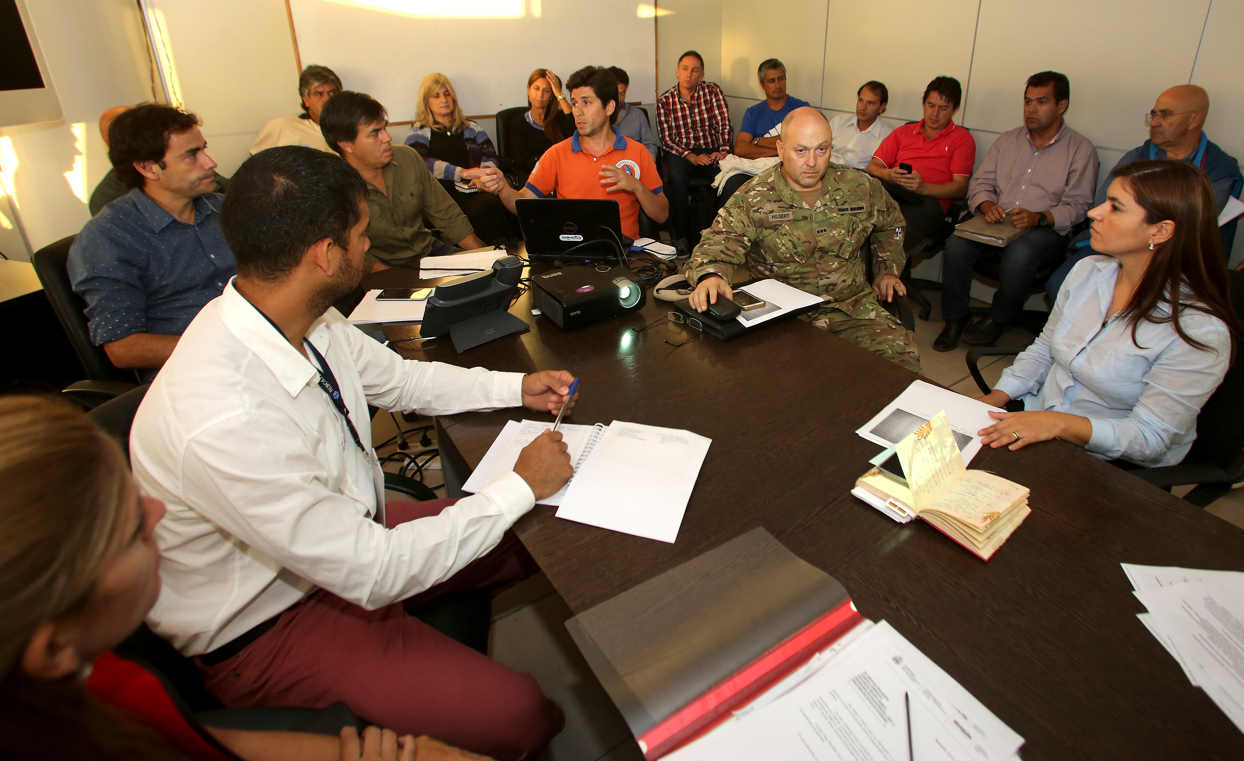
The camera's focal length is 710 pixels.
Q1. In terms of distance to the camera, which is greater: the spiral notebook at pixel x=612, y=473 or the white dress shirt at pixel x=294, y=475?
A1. the spiral notebook

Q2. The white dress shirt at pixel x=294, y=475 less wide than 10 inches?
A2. no

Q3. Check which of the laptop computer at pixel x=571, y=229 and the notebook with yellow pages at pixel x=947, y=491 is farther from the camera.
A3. the laptop computer

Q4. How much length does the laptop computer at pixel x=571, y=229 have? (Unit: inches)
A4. ~12.9 inches

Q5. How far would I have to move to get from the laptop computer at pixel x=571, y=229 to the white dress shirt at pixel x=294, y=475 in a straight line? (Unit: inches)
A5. ~50.1 inches

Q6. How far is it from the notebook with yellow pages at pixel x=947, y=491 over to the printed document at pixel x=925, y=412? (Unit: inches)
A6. ~10.2 inches

